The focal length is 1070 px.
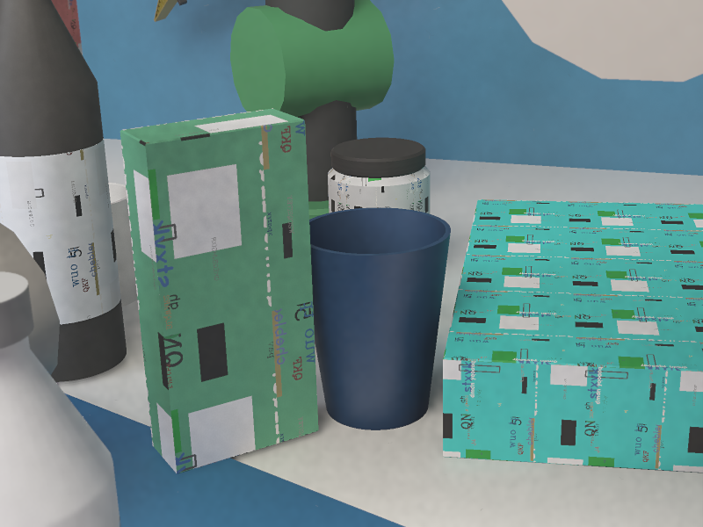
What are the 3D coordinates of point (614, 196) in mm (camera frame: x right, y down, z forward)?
(262, -67, 1066)

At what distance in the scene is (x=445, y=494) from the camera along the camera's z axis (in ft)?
1.843

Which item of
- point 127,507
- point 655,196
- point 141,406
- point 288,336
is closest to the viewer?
point 127,507

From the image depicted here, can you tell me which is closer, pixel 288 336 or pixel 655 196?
pixel 288 336

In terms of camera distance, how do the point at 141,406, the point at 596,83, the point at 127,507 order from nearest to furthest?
the point at 127,507 < the point at 141,406 < the point at 596,83

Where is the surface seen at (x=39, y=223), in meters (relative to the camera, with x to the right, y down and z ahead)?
(-0.192, -0.025, 0.659)

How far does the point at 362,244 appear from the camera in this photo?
66.3cm

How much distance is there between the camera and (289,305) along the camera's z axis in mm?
589

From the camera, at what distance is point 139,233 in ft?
1.823

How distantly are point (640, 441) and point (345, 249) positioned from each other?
0.683 feet

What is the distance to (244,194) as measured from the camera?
555 mm

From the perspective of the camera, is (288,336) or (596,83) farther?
(596,83)

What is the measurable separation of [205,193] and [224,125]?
0.038m

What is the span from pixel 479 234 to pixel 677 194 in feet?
1.233

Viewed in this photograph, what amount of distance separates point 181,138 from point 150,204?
36 mm

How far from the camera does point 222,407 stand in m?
0.585

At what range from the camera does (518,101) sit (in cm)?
117.0

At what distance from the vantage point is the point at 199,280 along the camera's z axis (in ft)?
1.824

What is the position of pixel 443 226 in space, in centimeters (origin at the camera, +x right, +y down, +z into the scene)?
(5.4, -2.2, 62.6)

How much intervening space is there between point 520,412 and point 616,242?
21.4 cm

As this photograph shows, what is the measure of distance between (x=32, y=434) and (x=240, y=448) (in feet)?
1.010

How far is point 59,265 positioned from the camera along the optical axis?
67.0cm

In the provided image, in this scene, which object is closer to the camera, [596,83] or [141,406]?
[141,406]
